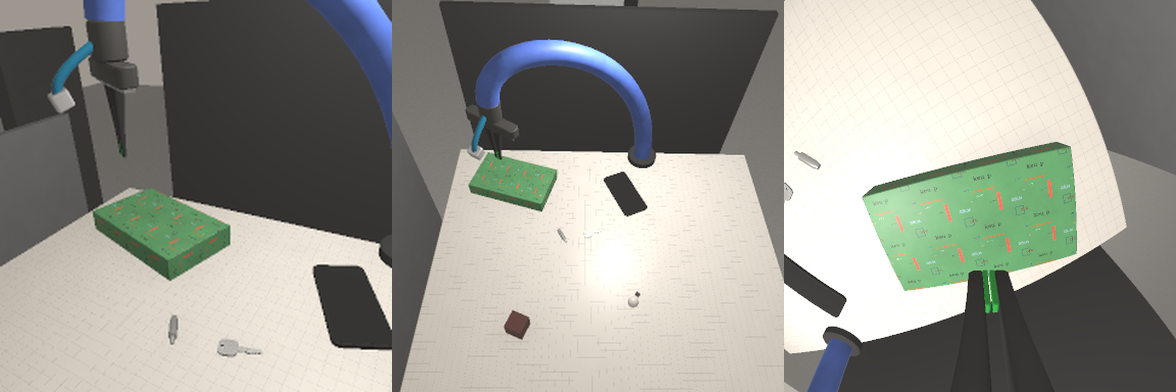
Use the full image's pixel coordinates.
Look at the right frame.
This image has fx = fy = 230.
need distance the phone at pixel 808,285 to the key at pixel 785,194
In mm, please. roughly 169 millimetres
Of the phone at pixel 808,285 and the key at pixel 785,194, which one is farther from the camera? the phone
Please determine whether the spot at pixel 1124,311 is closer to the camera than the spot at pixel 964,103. no
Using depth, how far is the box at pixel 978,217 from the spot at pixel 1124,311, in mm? roughly 373 millimetres
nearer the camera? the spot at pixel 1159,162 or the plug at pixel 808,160 the plug at pixel 808,160
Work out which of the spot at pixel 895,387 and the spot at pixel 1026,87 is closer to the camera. the spot at pixel 1026,87
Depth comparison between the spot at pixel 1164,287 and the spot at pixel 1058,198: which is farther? the spot at pixel 1164,287
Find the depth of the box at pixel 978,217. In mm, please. roughly 238 millimetres
